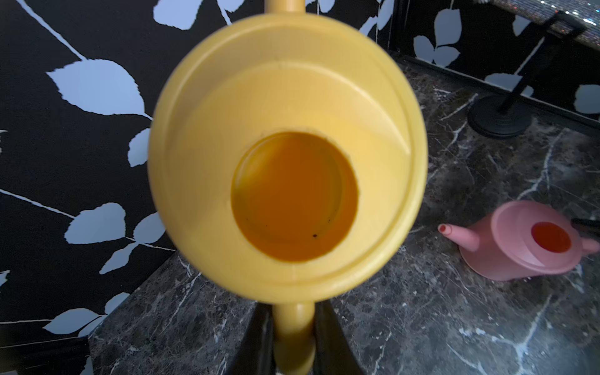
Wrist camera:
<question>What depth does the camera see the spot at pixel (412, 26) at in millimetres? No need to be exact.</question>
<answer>642 millimetres</answer>
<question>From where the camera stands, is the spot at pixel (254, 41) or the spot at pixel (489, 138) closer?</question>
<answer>the spot at pixel (254, 41)</answer>
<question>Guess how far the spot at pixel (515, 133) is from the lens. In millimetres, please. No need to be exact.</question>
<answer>455 millimetres</answer>
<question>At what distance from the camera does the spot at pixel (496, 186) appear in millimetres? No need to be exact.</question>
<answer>433 millimetres</answer>
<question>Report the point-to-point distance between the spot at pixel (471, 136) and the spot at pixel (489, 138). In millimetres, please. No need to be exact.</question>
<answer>35 millimetres</answer>
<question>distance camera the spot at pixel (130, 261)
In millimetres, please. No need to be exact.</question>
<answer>500 millimetres</answer>
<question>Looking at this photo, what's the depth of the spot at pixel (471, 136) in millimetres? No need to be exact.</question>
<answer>491 millimetres</answer>
